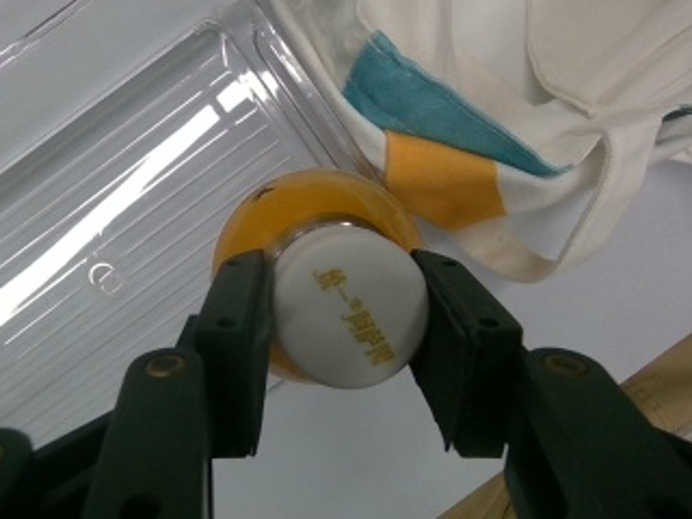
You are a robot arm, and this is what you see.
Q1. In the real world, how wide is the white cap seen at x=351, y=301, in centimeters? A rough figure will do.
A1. I'd put it at 3 cm.

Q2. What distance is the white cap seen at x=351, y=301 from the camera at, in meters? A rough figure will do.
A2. It's about 0.09 m away.

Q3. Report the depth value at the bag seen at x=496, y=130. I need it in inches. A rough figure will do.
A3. Close to 6 in.

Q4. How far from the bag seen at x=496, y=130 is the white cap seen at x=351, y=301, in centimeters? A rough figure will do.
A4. roughly 11 cm

